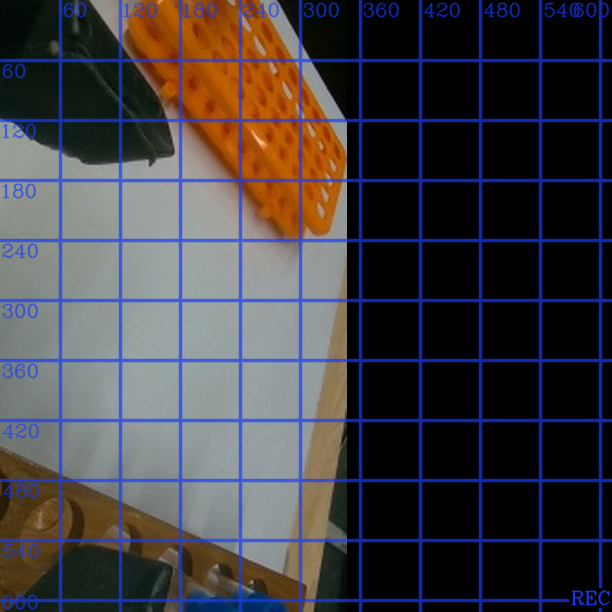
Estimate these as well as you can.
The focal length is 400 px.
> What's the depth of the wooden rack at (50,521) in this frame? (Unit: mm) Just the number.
135
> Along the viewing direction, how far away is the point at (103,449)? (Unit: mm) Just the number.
242
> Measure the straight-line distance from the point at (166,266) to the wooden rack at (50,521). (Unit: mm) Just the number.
195
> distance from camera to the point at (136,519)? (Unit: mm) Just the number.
153
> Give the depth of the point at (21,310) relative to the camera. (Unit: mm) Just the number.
222
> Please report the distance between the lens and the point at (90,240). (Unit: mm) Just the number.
257
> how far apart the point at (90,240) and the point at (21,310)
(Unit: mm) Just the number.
65
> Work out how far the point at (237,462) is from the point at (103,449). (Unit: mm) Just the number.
127
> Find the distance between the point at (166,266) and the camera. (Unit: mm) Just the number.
297
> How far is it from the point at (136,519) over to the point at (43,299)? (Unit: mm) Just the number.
131
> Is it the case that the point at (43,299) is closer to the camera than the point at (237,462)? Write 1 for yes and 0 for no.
1
